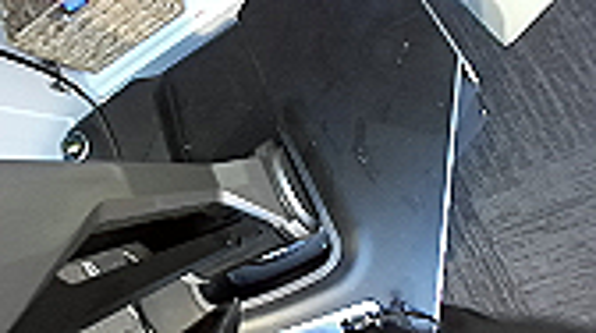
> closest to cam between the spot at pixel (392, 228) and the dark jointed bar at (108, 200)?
the dark jointed bar at (108, 200)
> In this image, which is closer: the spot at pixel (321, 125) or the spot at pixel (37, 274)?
the spot at pixel (37, 274)
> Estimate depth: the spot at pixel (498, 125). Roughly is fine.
approximately 602 millimeters
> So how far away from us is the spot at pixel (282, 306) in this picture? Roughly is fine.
approximately 400 millimeters
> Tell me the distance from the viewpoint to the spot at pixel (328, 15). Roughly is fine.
approximately 427 millimeters
